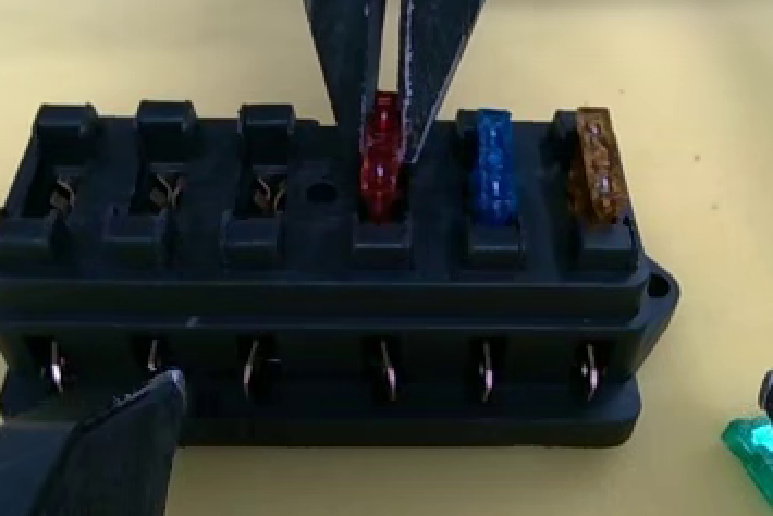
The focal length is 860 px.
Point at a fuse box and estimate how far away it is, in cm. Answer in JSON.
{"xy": [342, 295], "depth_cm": 11.3}
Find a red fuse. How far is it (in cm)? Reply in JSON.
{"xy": [382, 146], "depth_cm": 11.7}
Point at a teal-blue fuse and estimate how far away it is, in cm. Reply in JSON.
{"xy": [493, 175], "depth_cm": 11.9}
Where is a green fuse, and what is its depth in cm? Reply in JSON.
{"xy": [750, 436], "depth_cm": 12.1}
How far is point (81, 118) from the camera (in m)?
0.12
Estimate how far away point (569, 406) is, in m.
0.12
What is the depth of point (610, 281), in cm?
11.2
